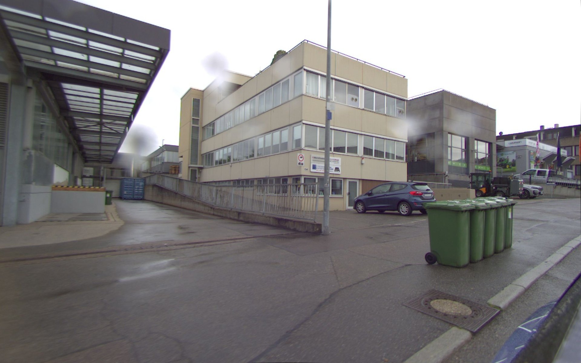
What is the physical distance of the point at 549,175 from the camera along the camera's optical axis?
2913 centimetres

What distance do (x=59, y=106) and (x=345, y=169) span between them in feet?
52.0

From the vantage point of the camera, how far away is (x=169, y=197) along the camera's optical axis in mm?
24880

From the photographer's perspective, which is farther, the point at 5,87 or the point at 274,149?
the point at 274,149

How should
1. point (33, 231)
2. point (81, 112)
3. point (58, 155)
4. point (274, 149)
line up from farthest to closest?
point (274, 149) → point (58, 155) → point (81, 112) → point (33, 231)

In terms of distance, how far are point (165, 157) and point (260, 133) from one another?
113 feet

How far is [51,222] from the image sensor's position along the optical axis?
9394mm

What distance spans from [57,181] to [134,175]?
3544cm

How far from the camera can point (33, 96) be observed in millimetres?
9297

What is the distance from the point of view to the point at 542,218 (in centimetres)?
1100

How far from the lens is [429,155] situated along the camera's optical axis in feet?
91.0

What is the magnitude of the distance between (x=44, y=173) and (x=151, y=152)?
57500mm

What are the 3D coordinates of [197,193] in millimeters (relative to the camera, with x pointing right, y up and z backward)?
(-5521, -937, -18509)

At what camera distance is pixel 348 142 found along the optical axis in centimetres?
2188

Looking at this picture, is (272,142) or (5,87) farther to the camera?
(272,142)

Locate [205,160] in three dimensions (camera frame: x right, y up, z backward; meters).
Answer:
(-9.93, 2.01, -36.48)

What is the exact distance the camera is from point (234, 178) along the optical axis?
27.0 m

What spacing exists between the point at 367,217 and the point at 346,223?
1.91 metres

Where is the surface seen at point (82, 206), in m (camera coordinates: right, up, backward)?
(-9.23, -1.23, -13.62)

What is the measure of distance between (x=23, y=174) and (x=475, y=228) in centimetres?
1191

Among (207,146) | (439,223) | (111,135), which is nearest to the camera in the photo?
(439,223)

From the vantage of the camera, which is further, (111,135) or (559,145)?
(559,145)

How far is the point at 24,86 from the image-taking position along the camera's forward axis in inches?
350
